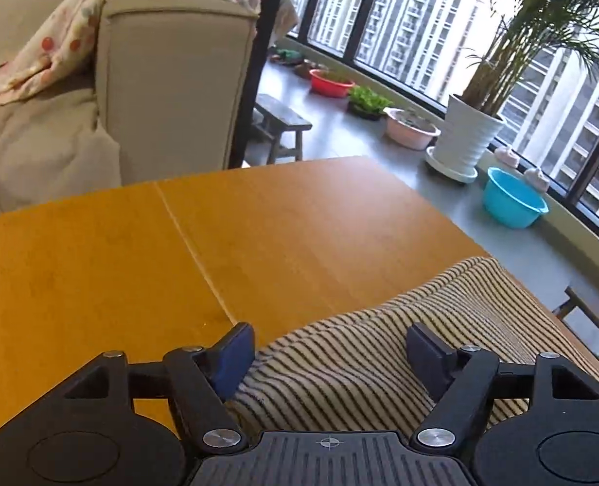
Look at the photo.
At which pixel can you see a sofa, and how far away, in inches? If it isn't there, say 'unknown'. -> x=171, y=85, 19.0 in
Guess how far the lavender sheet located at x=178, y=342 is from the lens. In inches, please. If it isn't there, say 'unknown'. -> unknown
Which sits closer to the camera, the wooden bench located at x=83, y=264 or point x=492, y=126, in this frame? If it isn't there, say 'unknown'. -> The wooden bench located at x=83, y=264 is closer.
camera to point x=321, y=57 distance pls
In inches, please. -> Estimated at 102.9 in.
How far off is point x=437, y=70 from whoever took this picture? In inches, please. -> I'd estimate 79.6 in.
